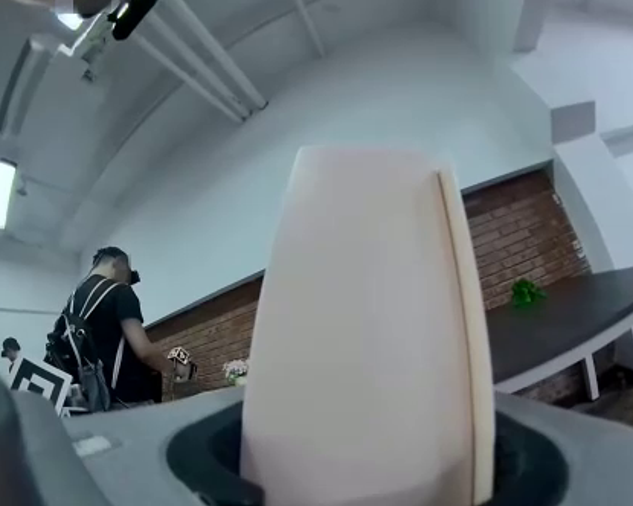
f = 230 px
measured depth of the spot at pixel 226,267:
5.3 feet
depth gap the spot at pixel 159,206 vs the spot at pixel 568,180:
4.3 feet
true distance the spot at pixel 479,249 to the spot at pixel 278,89:
6.5 feet
the spot at pixel 568,180 / the spot at pixel 196,172 distance:
8.9 feet
depth to the spot at pixel 272,81:
6.0 feet
far object the spot at pixel 196,172 vs the spot at pixel 479,249:
the spot at pixel 196,172
straight-line distance the spot at pixel 272,81 to the spot at pixel 226,267:
5.4 feet
depth reading for the spot at pixel 278,89:
5.9 feet
